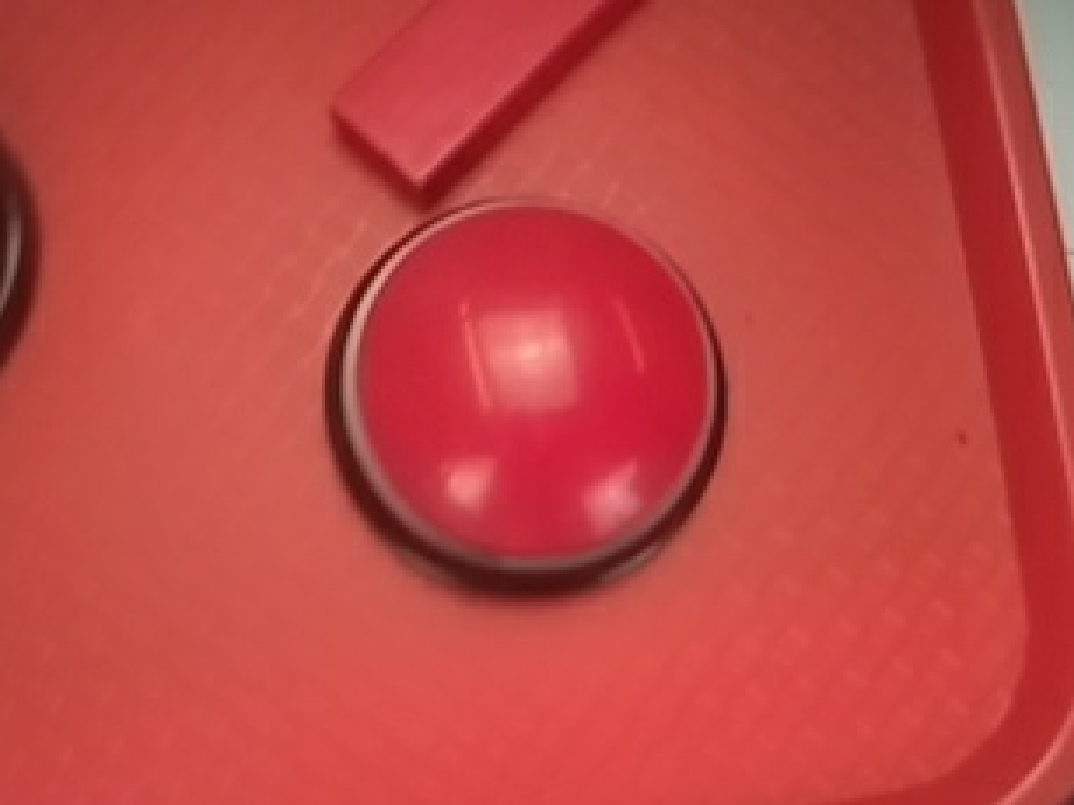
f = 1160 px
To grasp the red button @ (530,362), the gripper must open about 8 cm.
